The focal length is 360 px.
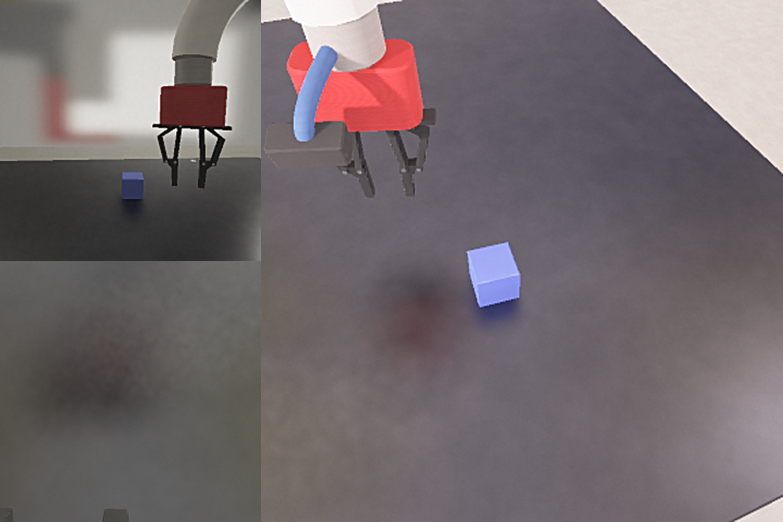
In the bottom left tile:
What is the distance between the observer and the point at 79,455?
0.20 meters

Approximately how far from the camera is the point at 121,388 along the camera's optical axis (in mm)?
194

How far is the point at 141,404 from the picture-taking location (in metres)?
0.20

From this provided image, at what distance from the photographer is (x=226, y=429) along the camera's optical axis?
0.20 meters

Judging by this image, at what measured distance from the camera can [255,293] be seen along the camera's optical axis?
0.18 metres

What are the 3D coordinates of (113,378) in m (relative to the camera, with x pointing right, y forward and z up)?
(-0.009, 0.193, 0.007)

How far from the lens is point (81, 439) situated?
0.658ft

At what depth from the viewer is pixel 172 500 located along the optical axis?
210mm

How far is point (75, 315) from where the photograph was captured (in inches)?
7.28

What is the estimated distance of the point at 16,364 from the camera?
0.625 ft
